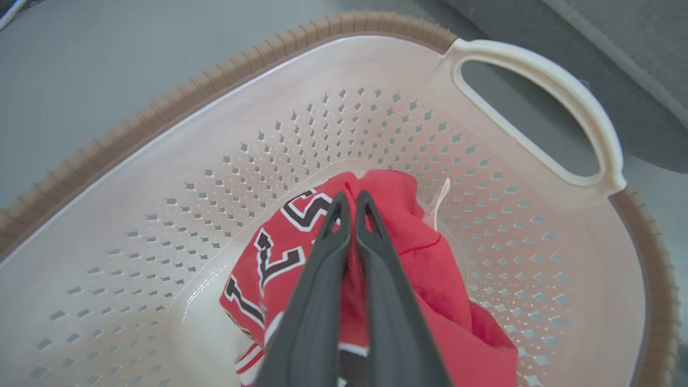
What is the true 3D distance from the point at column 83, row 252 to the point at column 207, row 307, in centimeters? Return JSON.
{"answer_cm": 9.0}

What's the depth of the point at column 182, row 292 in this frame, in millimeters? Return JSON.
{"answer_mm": 183}

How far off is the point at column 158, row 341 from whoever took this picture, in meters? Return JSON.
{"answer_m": 0.164}

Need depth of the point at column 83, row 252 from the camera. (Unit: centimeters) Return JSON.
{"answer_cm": 12.1}

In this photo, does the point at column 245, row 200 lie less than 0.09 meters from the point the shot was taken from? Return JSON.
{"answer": false}

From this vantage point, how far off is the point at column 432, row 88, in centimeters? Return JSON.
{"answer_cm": 16.3}

